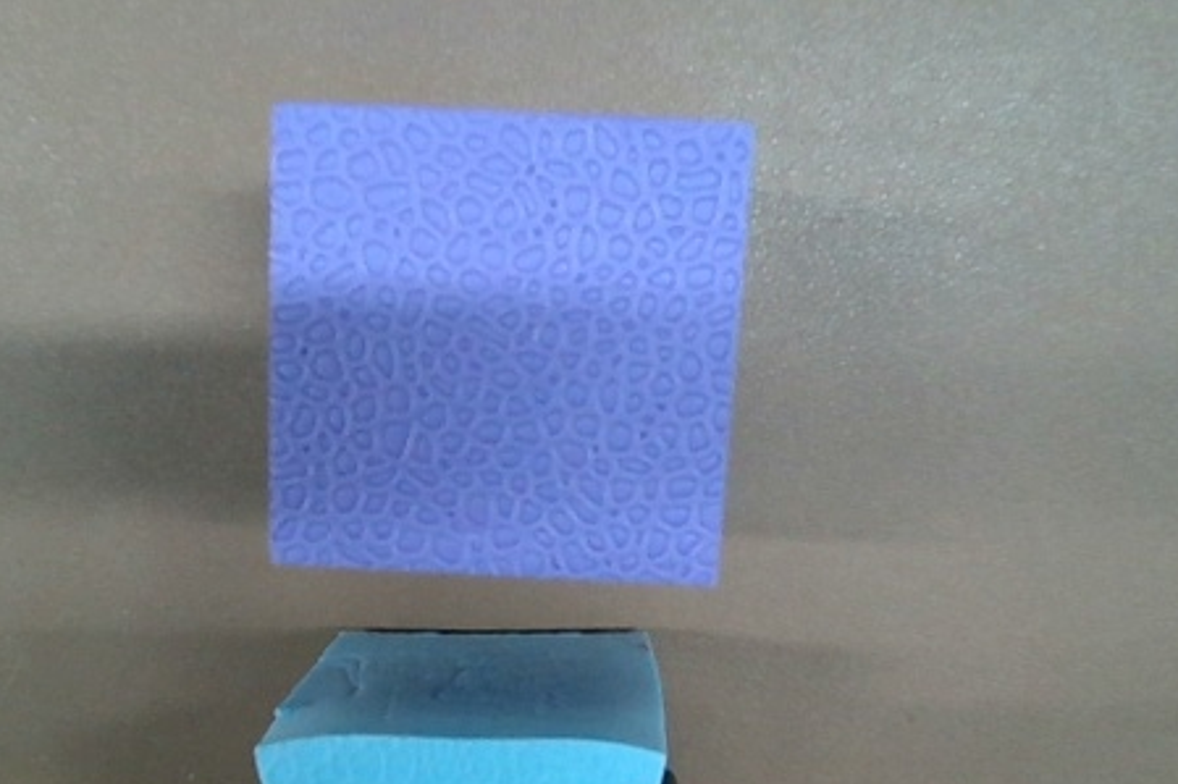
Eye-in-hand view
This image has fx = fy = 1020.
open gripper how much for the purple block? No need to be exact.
61 mm
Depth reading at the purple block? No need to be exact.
132 mm
